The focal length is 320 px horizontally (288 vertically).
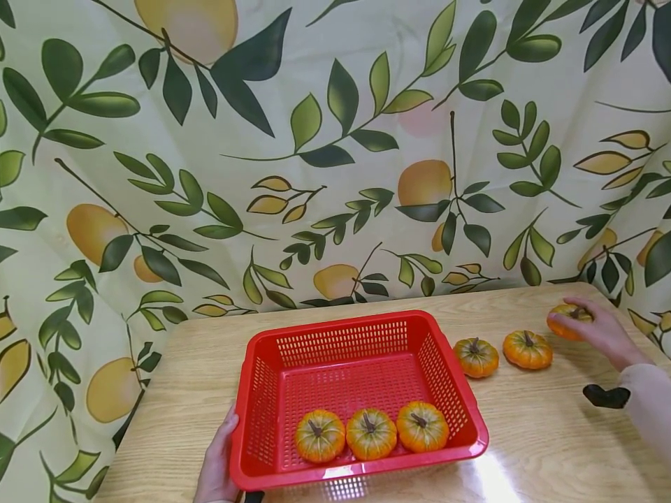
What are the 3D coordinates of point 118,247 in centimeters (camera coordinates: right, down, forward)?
(-40.8, -0.8, 61.3)

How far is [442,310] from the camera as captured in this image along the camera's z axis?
739 mm

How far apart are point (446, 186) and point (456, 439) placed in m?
0.446

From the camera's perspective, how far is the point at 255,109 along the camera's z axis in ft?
1.534

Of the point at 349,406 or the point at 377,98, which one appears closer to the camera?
the point at 377,98

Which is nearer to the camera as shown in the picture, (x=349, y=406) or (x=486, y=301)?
(x=349, y=406)

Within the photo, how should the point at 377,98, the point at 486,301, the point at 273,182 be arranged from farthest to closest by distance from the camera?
1. the point at 486,301
2. the point at 273,182
3. the point at 377,98

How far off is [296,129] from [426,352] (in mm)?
485

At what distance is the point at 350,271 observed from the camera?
72.5cm

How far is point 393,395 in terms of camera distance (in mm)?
581

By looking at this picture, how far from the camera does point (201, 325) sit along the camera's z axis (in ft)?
2.568

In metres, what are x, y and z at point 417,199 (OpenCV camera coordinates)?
(0.149, -0.104, 0.587)

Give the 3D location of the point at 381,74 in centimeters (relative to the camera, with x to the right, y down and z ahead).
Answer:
(6.4, -27.4, 45.3)

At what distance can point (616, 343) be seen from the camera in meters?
0.470

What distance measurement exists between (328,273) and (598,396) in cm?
50.6

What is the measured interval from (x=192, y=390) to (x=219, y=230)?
0.357m

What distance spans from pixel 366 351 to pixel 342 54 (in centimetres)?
56.4

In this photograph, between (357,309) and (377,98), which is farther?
(357,309)

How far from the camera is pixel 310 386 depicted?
619 mm

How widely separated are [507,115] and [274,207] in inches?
16.75

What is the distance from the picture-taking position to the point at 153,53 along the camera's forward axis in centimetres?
42.3

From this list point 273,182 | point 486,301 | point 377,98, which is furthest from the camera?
point 486,301

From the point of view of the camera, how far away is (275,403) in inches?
23.00
